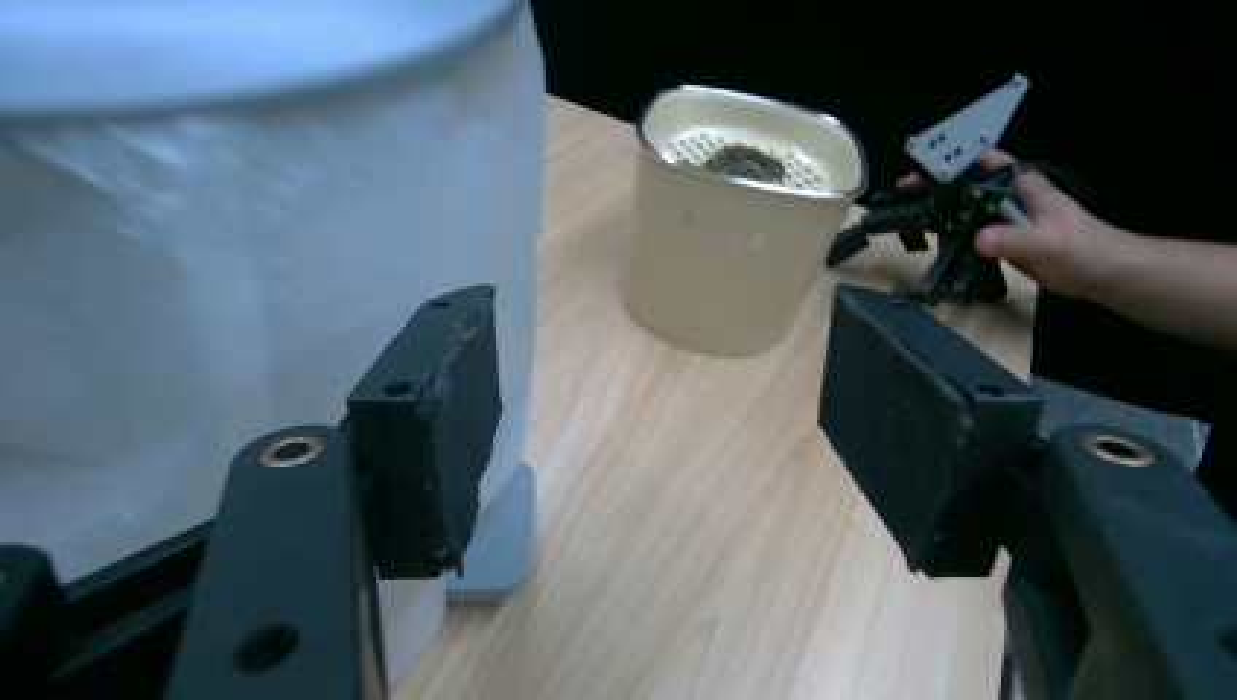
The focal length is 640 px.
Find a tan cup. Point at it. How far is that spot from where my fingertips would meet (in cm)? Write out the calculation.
Where the fingertips would meet: at (675, 361), depth ≈ 11.2 cm
Tan cup: at (754, 249), depth ≈ 37.6 cm
Ahead = object depth − fingertip depth = 37.6 − 11.2 = 26.4 cm
Right of the fingertips ≈ 7.0 cm
Down from the fingertips ≈ -6.2 cm
Straight-line distance = √(ahead² + right² + down²) = √(26.4² + 7.0² + (-6.2)²) = 28.0 cm
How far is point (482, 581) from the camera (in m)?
0.261
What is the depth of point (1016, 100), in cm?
42.4
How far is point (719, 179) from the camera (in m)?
0.351
